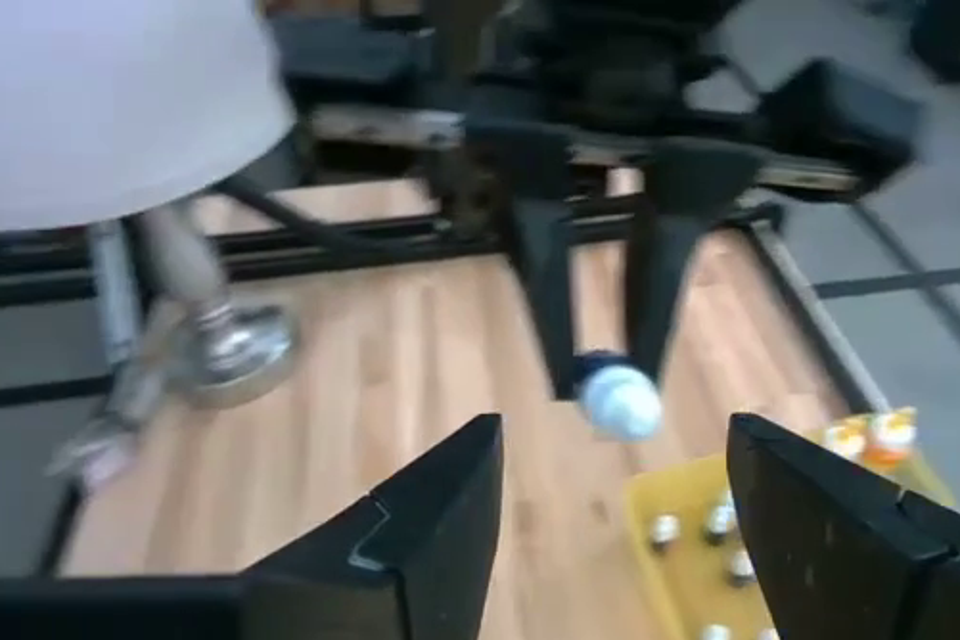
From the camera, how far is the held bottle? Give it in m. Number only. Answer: 0.147
